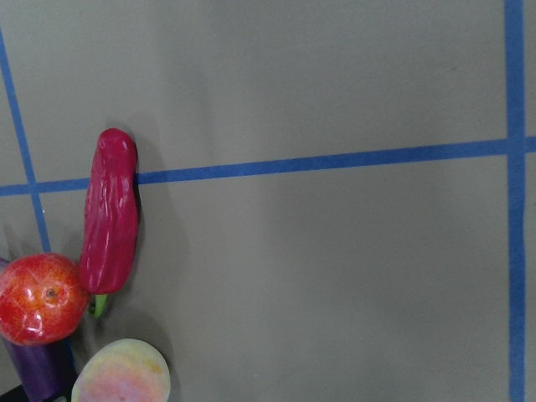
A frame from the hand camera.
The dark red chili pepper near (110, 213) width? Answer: That'd be about 4.1 cm.
